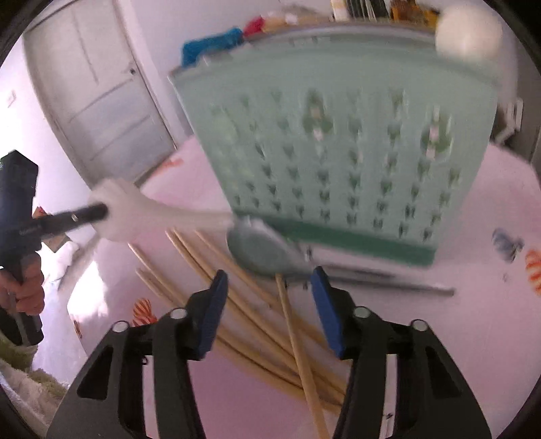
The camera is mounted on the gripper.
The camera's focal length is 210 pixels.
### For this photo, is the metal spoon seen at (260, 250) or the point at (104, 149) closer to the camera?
Of the metal spoon seen at (260, 250) and the point at (104, 149), the camera is closer to the metal spoon seen at (260, 250).

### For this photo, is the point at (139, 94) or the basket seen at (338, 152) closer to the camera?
Of the point at (139, 94) and the basket seen at (338, 152), the camera is closer to the basket seen at (338, 152).

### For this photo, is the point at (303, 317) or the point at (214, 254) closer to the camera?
Of the point at (303, 317) and the point at (214, 254), the camera is closer to the point at (303, 317).

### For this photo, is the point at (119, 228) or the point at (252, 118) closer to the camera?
Of the point at (119, 228) and the point at (252, 118), the camera is closer to the point at (252, 118).

